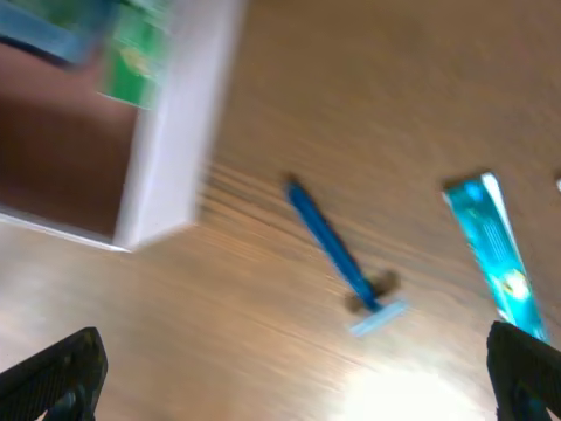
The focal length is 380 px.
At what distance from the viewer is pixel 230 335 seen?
0.973ft

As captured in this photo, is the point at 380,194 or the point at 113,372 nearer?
the point at 380,194

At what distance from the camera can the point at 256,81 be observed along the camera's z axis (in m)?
0.271

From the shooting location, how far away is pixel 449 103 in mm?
252

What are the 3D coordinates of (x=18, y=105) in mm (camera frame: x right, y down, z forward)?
(-206, -82, 298)

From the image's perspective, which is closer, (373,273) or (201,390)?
(373,273)

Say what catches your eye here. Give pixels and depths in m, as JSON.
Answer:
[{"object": "razor", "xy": [341, 263], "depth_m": 0.272}]

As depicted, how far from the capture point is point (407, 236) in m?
0.267

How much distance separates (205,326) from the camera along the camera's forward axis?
0.299m

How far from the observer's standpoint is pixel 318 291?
281 mm

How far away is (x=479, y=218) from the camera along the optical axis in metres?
0.247

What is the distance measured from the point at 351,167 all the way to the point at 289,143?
1.87 inches

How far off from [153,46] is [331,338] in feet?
0.789

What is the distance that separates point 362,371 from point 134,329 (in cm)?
18.4

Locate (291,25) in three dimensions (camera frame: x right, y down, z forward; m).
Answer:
(0.008, -0.129, 0.263)

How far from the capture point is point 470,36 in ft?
0.806

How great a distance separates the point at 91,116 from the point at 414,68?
0.239 m
